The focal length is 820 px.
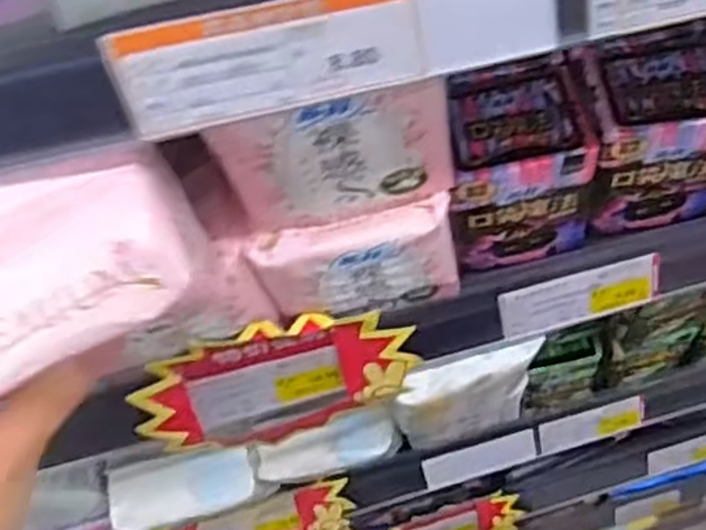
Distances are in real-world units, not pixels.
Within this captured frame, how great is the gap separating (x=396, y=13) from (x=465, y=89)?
16.1 cm

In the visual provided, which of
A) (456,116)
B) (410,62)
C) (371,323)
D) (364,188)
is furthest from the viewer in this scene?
(371,323)

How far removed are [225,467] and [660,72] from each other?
40.6 centimetres

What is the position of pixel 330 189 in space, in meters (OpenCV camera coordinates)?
(-0.008, -0.034, 0.367)

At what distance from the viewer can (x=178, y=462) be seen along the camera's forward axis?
626 mm

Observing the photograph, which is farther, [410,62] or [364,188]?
[364,188]

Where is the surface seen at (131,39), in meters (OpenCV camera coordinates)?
(-0.066, -0.069, 0.258)

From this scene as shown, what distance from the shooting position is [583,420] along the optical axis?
730mm

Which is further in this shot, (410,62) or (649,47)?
(649,47)

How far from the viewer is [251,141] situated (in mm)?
327

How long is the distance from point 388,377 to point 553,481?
482 mm

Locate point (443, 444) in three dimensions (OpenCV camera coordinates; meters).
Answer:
(0.078, 0.146, 0.709)

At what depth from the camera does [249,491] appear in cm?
62.6

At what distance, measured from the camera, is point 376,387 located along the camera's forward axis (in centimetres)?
49.1

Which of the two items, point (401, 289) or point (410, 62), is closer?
point (410, 62)

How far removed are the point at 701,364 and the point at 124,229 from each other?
1.875ft

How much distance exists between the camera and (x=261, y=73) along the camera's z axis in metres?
0.272

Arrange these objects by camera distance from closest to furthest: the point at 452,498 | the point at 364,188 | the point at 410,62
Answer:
1. the point at 410,62
2. the point at 364,188
3. the point at 452,498

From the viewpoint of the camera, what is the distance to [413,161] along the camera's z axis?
358 millimetres

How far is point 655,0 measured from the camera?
0.267 metres

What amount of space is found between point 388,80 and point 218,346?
0.224 metres

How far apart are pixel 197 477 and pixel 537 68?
0.379 meters

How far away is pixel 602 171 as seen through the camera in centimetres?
41.8
